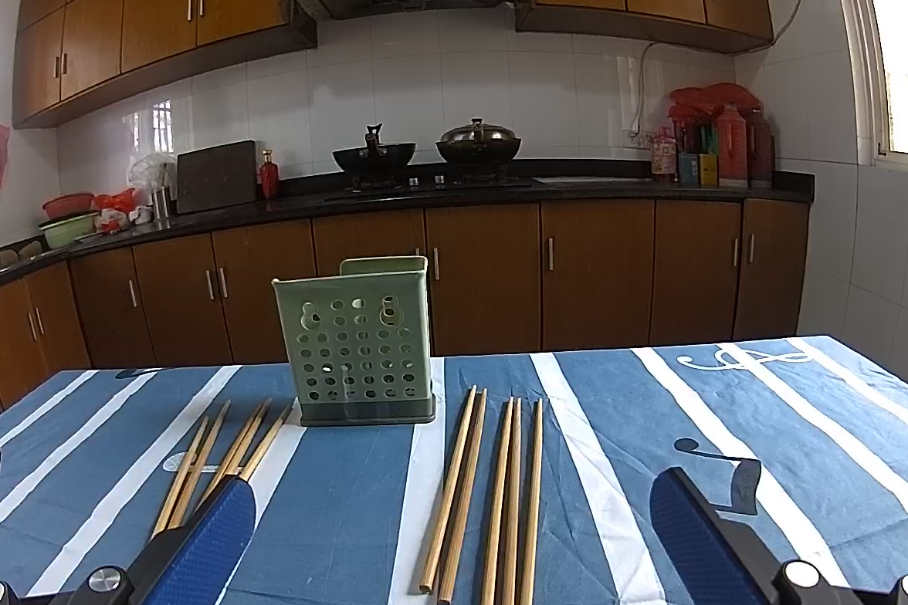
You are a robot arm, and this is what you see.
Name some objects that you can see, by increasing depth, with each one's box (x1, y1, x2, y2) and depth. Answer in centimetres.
wooden chopstick: [418, 386, 476, 593]; 25.0 cm
green plastic basket: [273, 256, 435, 425]; 40.8 cm
red plastic jug: [715, 103, 748, 188]; 155.7 cm
black wok: [333, 143, 416, 178]; 160.9 cm
black wok: [437, 138, 521, 167]; 163.4 cm
red plastic bag: [669, 82, 761, 118]; 169.3 cm
red plastic bag: [94, 188, 135, 215]; 187.0 cm
red bottle: [259, 149, 279, 199]; 188.9 cm
black cutting board: [176, 140, 257, 214]; 189.9 cm

